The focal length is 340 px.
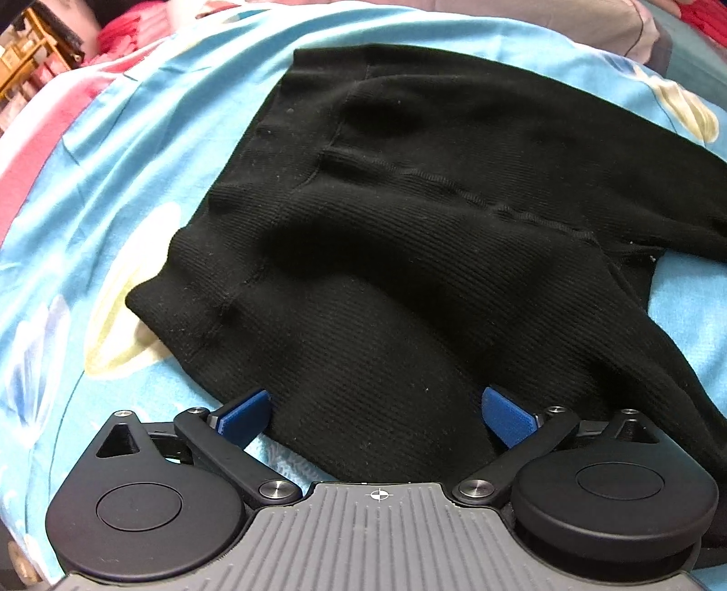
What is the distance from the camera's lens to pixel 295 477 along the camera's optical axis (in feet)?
0.449

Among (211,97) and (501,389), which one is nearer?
(501,389)

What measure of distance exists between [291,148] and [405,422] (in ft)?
0.578

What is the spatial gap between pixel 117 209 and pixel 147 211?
0.038 meters

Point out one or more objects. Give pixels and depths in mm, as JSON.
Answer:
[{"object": "blue bed sheet", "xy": [136, 150], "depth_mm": 218}, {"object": "black pants", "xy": [410, 218], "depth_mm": 168}]

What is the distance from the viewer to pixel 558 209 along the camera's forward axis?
0.171 meters

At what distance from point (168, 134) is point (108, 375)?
0.665 ft

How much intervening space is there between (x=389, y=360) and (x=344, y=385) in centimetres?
2.3

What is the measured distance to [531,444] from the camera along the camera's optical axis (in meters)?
0.078

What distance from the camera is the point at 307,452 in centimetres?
13.5

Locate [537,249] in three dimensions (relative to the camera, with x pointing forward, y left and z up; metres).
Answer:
(0.156, -0.081, 0.029)

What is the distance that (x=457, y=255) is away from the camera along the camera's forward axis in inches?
6.22

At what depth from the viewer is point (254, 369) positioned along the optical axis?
0.151 meters

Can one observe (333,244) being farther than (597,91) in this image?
No

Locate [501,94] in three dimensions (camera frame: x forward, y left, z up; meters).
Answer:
(0.198, -0.091, 0.155)

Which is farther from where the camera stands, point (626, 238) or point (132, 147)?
point (132, 147)

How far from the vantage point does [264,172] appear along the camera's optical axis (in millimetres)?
193

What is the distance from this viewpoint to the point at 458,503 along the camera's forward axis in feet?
0.199
